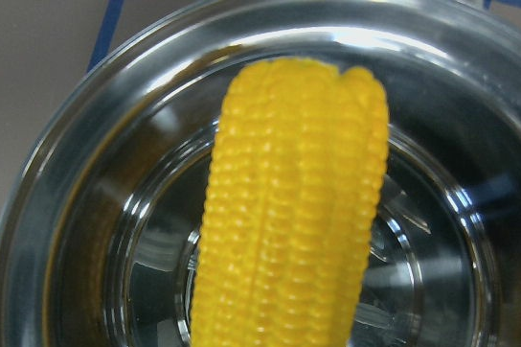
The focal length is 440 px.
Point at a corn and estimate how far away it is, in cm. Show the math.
Pixel: (298, 167)
Edges: (200, 250), (362, 273)
Size in pixels = √((362 − 200)² + (273 − 250)²) = 164 px
True size ≈ 4.4 cm
Distance = focal length × true size ÷ size in pixels = 440 × 4.4 ÷ 164 = 11.8 cm
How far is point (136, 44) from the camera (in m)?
0.162
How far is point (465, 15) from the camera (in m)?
0.157
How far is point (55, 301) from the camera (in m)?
0.185
